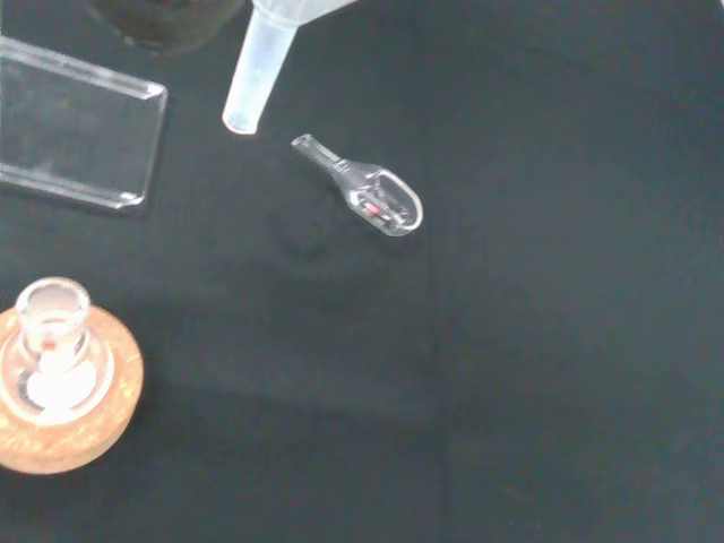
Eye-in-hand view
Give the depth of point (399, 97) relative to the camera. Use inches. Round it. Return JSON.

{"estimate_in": 23}

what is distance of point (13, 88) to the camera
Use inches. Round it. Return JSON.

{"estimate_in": 17}

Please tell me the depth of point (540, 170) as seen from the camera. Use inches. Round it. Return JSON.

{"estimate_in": 24}

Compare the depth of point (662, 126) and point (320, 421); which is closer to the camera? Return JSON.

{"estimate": "point (320, 421)"}

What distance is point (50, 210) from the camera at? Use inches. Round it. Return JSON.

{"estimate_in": 16}

